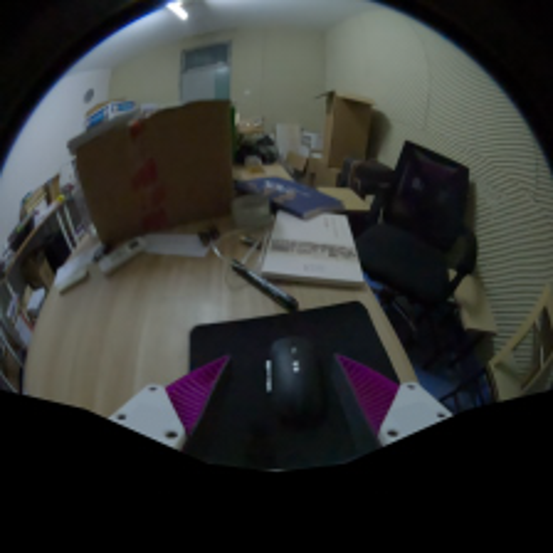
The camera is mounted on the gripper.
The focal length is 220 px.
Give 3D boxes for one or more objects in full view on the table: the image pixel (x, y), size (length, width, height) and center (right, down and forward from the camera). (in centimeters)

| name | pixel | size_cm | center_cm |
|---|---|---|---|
| black pen | [277, 295] | [14.0, 1.7, 1.7] | [-2.4, 1.3, 34.2] |

